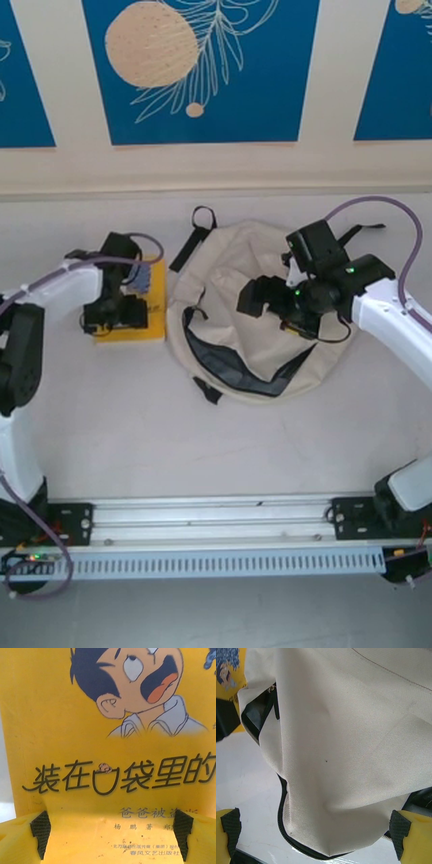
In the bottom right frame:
Prompt: By how much should the gripper move forward to bring its tips level with the cream bag located at x=359, y=736? Answer in centimetres. Return JSON.
Response: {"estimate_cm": 9.2}

Prompt: to point at the cream bag located at x=359, y=736 how must the gripper move in left right and up down
Answer in centimetres. Return JSON. Count right and down as positive.
Response: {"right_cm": 4.2, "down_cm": -1.1}

